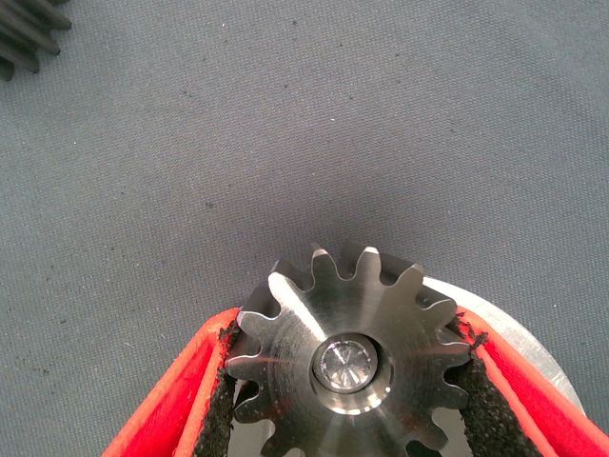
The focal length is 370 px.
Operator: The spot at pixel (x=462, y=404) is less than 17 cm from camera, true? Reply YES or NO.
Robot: YES
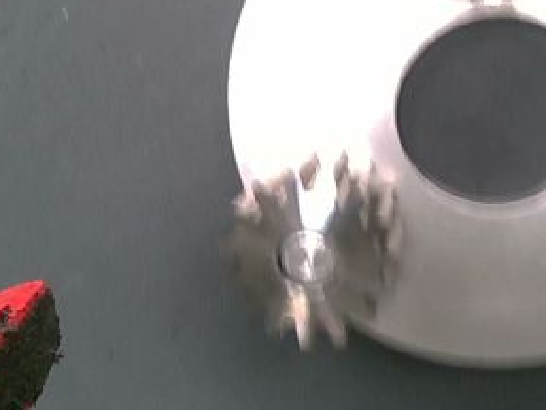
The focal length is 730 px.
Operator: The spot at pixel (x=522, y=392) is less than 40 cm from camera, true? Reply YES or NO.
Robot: YES
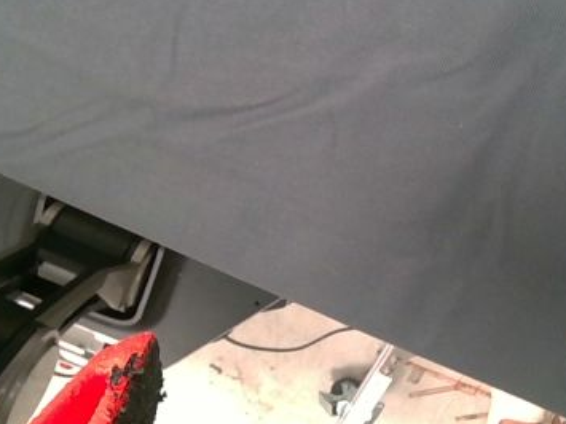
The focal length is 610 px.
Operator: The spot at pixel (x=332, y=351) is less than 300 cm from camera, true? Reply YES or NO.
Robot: YES
